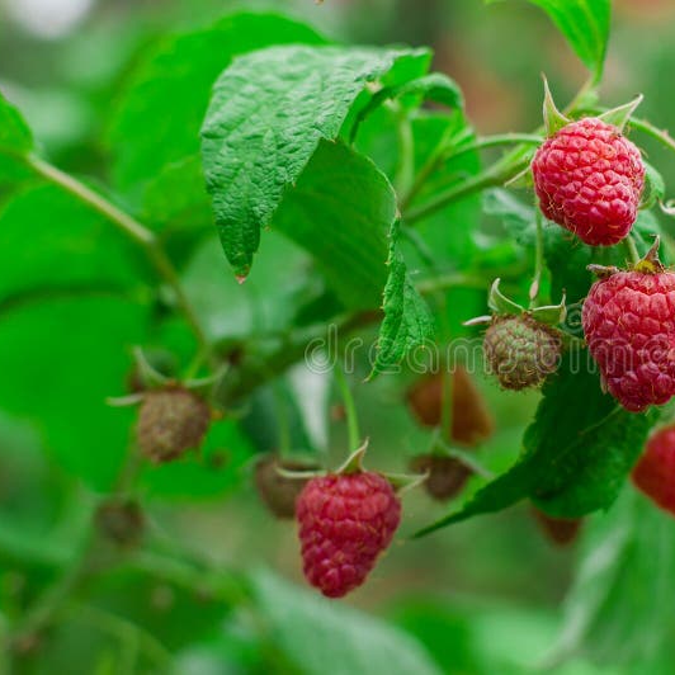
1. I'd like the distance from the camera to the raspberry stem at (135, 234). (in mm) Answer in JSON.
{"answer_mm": 295}
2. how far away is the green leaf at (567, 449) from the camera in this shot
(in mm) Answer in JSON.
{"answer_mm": 253}
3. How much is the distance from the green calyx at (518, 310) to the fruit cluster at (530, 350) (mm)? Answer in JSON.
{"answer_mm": 12}
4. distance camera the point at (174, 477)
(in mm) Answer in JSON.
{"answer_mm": 376}
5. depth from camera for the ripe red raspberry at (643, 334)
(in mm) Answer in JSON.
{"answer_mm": 233}
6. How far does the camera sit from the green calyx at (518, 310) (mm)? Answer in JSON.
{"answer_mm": 253}
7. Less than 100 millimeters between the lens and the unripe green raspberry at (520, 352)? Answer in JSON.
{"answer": false}
